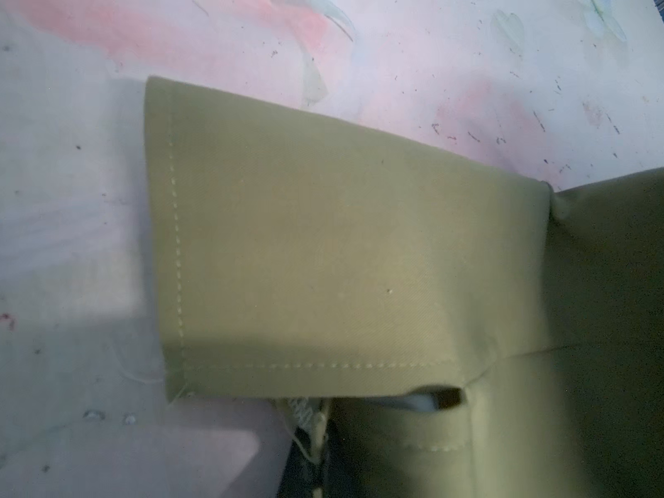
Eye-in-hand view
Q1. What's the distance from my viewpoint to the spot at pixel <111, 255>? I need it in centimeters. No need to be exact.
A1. 8 cm

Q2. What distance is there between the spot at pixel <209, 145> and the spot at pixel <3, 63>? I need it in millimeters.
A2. 69 mm

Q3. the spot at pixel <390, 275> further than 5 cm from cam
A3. yes

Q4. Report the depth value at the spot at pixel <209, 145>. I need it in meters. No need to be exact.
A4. 0.08 m

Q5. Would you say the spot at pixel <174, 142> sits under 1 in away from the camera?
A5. no

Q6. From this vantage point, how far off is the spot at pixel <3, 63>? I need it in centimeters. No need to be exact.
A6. 8 cm

